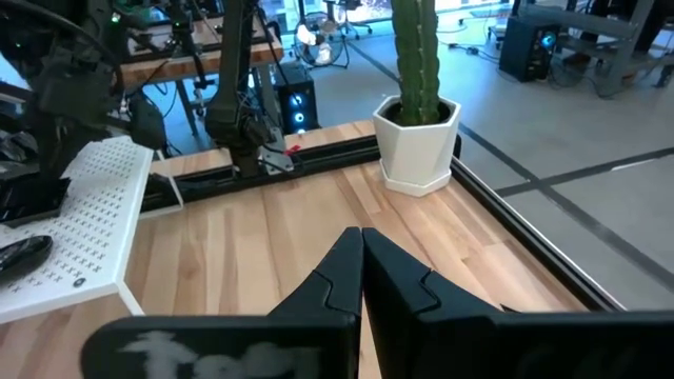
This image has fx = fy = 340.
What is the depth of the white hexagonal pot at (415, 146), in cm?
56.5
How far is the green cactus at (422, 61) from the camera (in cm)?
50.6
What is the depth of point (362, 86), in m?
3.334
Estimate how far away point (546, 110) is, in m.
2.670
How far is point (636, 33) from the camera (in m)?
2.482
